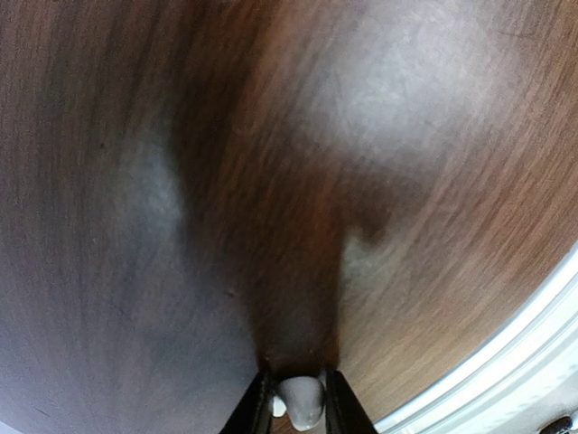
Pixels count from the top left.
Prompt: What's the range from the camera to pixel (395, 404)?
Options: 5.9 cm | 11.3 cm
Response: 11.3 cm

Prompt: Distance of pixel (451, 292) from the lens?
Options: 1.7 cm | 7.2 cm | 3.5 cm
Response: 7.2 cm

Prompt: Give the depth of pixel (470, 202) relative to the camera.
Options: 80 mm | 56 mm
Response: 56 mm

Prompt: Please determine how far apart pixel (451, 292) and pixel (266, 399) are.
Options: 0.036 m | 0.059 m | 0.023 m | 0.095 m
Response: 0.059 m

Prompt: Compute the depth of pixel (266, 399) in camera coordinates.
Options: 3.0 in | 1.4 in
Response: 3.0 in

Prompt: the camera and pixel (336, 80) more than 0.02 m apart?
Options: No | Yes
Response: Yes

